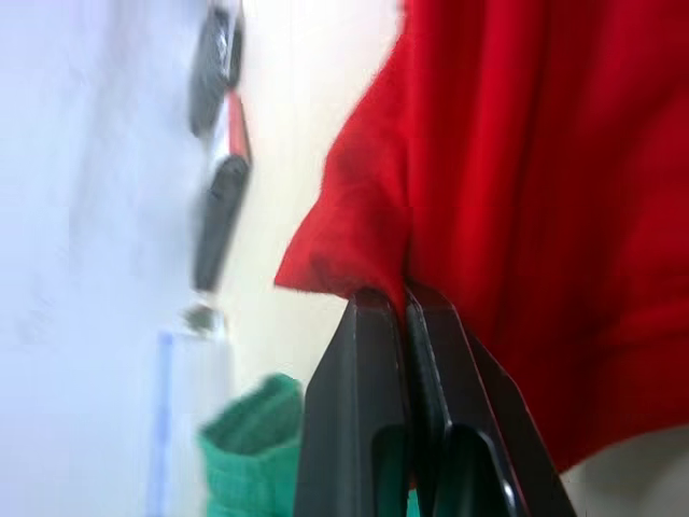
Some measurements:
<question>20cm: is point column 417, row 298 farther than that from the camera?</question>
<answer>no</answer>
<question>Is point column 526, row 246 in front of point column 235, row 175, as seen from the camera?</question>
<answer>yes</answer>
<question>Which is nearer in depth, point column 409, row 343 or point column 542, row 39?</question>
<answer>point column 409, row 343</answer>
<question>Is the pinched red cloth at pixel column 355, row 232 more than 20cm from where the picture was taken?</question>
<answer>no</answer>
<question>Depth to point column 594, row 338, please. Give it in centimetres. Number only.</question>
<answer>8.7</answer>
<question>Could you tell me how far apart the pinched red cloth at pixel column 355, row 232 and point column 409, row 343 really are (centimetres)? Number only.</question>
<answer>2.9</answer>
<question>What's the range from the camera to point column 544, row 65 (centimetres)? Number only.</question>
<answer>9.2</answer>
